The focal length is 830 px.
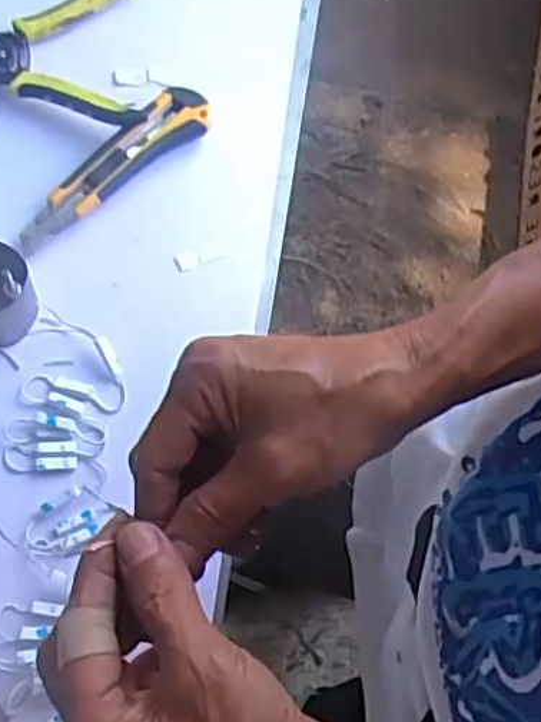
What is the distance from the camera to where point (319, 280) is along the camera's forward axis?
1.485 m

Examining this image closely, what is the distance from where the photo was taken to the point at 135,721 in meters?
0.272

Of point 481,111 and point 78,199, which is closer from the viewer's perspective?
point 78,199

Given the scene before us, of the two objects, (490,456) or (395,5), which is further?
(395,5)

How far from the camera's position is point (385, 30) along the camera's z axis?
5.597 feet

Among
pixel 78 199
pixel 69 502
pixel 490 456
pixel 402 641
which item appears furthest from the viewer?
pixel 78 199

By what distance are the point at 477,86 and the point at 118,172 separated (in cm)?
125.2

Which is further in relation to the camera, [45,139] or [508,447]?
[45,139]

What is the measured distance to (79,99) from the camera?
0.608 m

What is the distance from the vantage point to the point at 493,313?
33.0cm

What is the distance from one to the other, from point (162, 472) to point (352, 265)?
1224mm

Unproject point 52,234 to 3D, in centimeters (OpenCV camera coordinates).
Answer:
(-15.4, -8.9, 57.9)

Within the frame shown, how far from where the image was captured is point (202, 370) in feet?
1.012

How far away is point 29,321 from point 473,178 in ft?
4.009

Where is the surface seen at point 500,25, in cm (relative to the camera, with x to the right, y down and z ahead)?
(45.0, -66.0, 169.0)

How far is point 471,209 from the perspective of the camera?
62.11 inches

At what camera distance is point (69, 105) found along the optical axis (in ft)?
1.998

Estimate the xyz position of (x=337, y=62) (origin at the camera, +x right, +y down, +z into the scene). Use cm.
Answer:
(13.0, -58.9, 167.3)

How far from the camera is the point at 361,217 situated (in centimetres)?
155.0

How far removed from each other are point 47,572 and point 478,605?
274mm

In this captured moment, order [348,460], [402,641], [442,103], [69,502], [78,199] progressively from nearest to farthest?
1. [348,460]
2. [402,641]
3. [69,502]
4. [78,199]
5. [442,103]

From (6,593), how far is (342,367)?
0.967 ft

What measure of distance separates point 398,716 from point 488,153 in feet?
4.528
